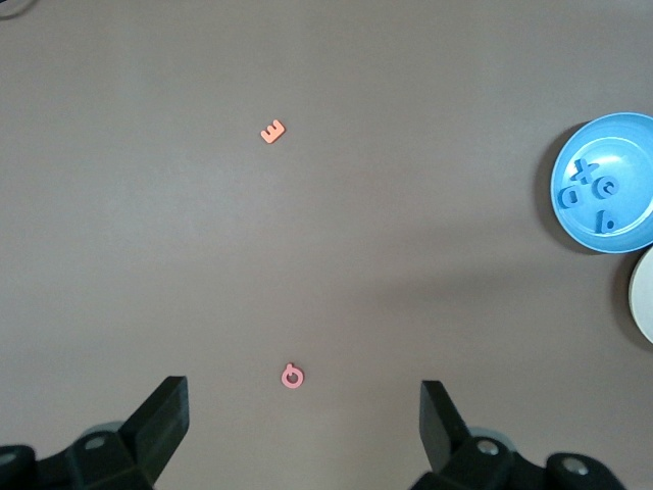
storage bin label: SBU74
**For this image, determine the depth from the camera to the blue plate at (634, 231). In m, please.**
0.576

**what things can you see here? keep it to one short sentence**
a blue plate holding small blue pieces, part of a white round item, an orange piece, a pink ring-like piece and two black gripper fingers.

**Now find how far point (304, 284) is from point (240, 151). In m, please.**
0.218

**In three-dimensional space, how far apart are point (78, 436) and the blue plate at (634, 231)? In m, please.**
0.911

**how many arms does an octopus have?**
eight arms

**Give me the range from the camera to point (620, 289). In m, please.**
0.598

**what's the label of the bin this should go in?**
SBU74

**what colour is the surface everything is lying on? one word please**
grey

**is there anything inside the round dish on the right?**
yes, a few small pieces

